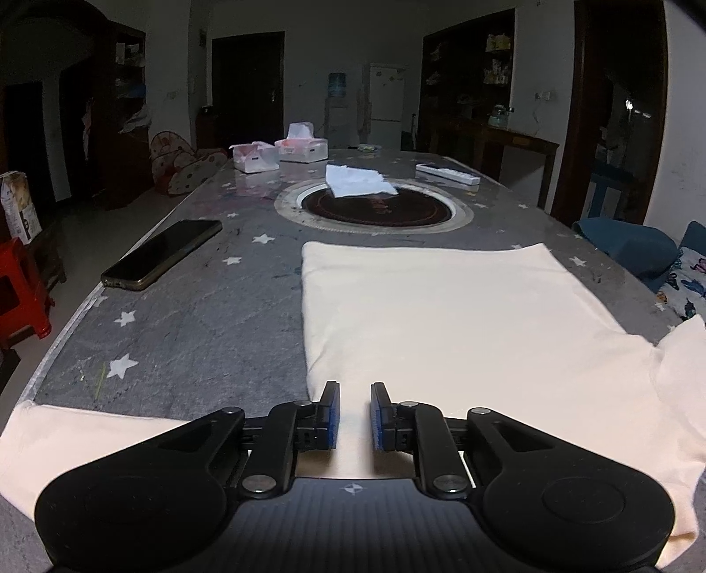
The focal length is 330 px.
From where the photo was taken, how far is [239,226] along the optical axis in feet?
1.314

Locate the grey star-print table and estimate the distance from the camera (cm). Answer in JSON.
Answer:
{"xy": [212, 317], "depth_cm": 24.3}

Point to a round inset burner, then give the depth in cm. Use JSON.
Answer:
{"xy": [375, 207], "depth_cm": 48.9}

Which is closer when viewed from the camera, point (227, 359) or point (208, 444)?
point (208, 444)

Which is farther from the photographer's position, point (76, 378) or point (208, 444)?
point (76, 378)

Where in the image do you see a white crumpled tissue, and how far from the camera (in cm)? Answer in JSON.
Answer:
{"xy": [358, 180], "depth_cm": 58.8}

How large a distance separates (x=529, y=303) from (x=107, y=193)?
3.975 meters

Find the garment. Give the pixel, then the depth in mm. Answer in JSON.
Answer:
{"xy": [441, 317], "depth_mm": 244}

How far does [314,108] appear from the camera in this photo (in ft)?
13.239

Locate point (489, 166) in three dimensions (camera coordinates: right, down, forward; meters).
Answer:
(1.301, -1.384, 2.763)

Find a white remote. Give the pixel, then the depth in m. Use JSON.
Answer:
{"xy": [448, 174], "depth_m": 0.678}

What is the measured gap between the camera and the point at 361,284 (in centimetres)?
27.9

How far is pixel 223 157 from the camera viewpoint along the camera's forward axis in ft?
9.685

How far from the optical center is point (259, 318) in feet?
0.800

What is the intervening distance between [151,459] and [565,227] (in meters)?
0.633

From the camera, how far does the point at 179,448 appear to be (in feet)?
0.230

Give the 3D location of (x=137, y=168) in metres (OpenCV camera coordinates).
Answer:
(-2.551, -1.661, 2.944)

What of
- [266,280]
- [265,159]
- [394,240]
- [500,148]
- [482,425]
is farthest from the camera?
[500,148]

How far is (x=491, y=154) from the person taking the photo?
2.668 m

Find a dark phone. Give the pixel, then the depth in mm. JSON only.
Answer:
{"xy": [163, 253], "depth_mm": 317}

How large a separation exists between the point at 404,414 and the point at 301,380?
102 millimetres

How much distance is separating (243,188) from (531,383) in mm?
573

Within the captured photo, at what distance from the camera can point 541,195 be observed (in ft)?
7.400
